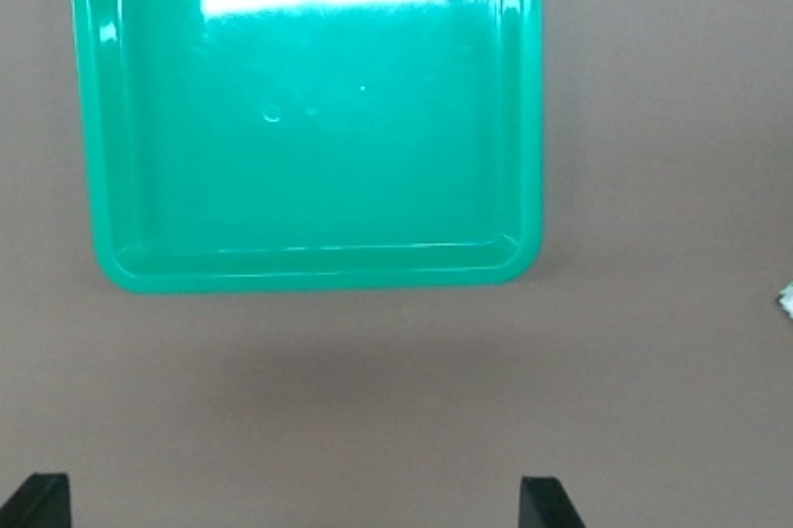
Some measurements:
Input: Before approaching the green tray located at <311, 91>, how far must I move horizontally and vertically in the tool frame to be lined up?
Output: left: 0.016 meters, up: 0.113 meters
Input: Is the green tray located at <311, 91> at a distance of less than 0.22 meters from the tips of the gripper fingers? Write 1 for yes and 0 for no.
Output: 0
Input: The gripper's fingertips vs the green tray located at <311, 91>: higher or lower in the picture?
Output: lower
